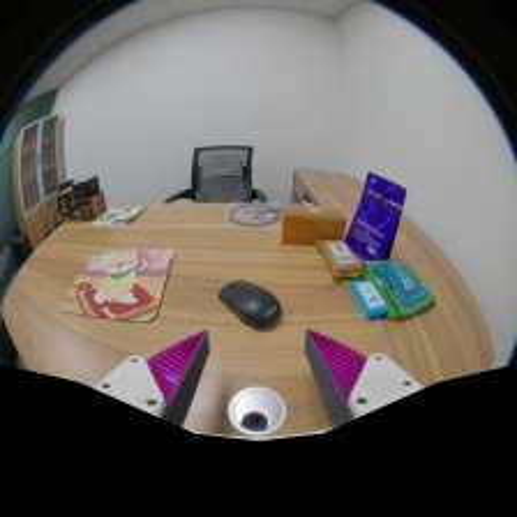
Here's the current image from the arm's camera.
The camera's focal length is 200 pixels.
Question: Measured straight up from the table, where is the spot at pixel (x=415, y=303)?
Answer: about 23 mm

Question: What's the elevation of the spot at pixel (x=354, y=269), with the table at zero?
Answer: about 24 mm

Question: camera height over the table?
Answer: about 255 mm

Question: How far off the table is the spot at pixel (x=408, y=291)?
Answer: about 31 mm

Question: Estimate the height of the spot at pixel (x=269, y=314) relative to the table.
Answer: about 25 mm

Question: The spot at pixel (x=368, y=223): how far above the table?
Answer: about 82 mm

